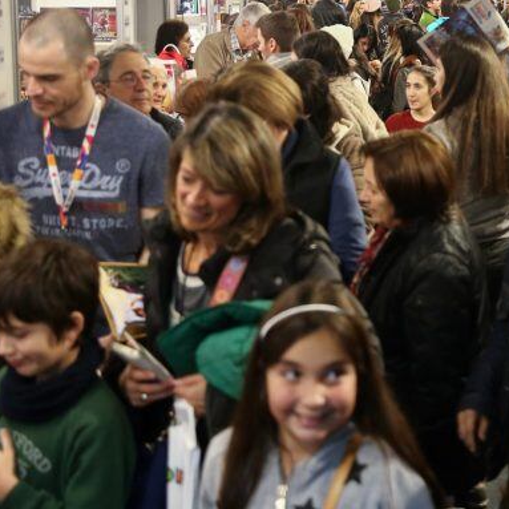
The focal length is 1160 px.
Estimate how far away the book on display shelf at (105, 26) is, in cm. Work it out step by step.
Endpoints: (103, 7), (103, 41)
Physical size ≈ 29.1 cm
Size in pixels = 41 - 7 = 34 px
Distance from the camera = focal length * physical size / size in pixels = 1160 * 29.1 / 34 = 992.8 cm
